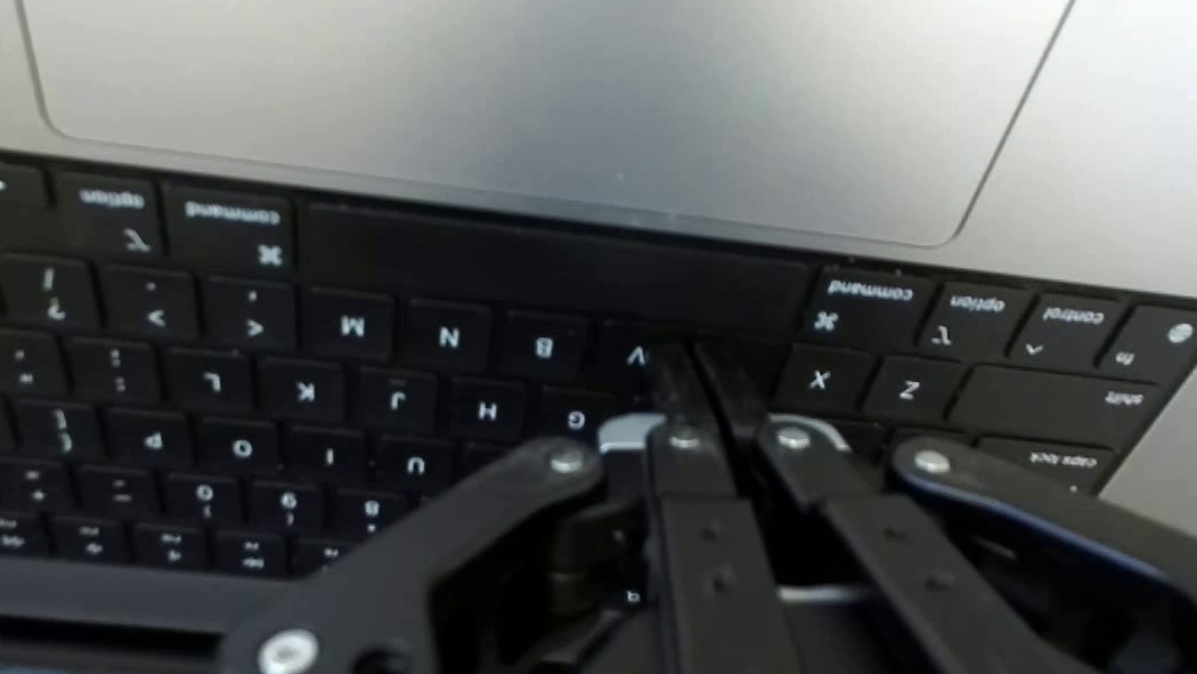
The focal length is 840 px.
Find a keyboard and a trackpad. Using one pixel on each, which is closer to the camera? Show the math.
Keyboard: pixel (163, 370), depth ≈ 17.1 cm
Trackpad: pixel (741, 59), depth ≈ 13.4 cm
Depths: 13.4 < 17.1
Closer: trackpad
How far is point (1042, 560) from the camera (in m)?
0.107
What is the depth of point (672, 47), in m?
0.133
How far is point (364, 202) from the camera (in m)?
0.149
